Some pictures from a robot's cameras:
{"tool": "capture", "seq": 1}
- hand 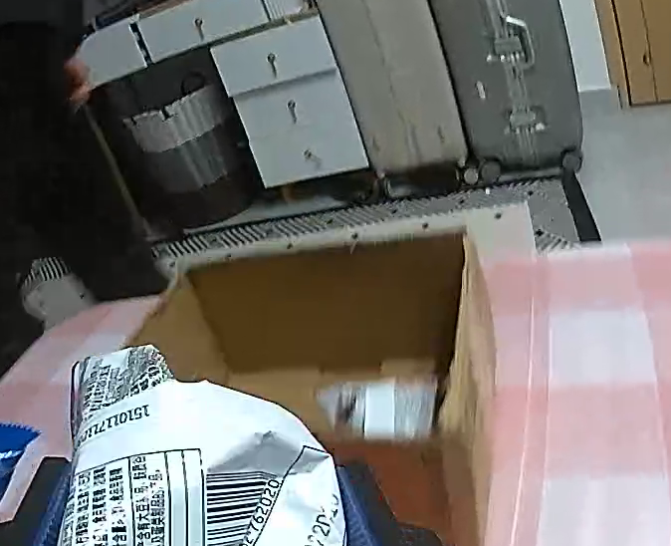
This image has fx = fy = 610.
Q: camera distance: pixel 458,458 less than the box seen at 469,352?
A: yes
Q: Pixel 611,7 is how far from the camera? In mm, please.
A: 2205
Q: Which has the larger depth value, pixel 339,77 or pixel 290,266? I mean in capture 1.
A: pixel 339,77
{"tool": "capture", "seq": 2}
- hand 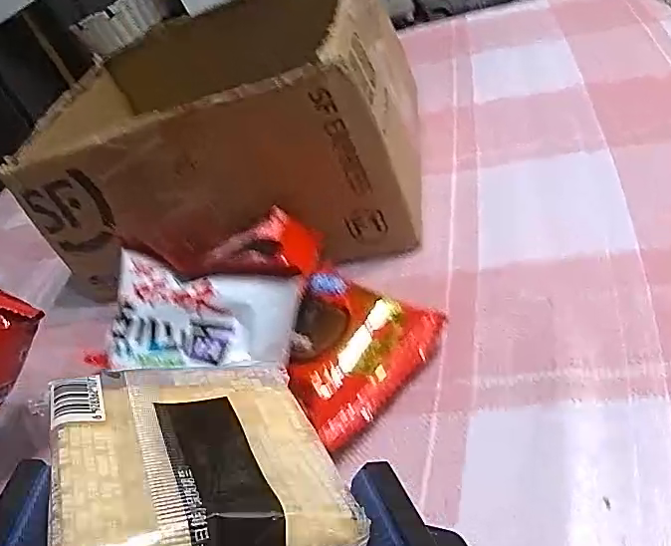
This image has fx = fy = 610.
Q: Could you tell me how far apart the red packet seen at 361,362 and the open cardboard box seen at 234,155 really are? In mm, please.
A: 110
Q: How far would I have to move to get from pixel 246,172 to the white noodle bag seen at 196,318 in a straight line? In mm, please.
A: 84
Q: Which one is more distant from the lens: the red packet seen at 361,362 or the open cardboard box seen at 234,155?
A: open cardboard box
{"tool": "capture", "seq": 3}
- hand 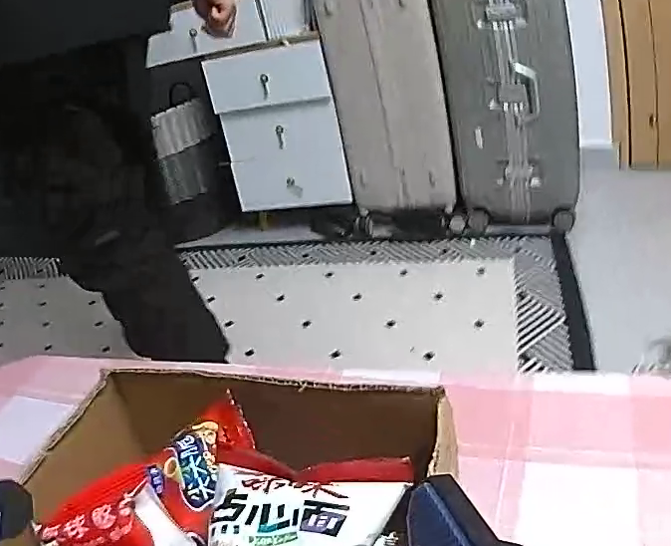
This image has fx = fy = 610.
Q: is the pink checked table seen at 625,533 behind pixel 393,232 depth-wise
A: no
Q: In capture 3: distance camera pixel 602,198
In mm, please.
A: 2071
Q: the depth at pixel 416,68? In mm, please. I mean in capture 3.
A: 1777
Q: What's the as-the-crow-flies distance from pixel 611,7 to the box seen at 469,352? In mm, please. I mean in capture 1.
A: 2484
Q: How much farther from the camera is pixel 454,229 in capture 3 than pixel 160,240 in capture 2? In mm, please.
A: 1665
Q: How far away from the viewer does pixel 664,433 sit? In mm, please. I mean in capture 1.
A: 335
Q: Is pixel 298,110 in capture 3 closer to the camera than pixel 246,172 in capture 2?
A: no
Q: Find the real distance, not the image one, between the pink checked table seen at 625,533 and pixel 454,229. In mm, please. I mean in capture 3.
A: 1674
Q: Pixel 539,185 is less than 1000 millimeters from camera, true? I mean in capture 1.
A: no
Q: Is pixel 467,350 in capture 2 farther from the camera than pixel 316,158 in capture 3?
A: no
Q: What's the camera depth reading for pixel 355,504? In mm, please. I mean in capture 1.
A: 103
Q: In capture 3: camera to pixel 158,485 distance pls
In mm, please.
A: 255
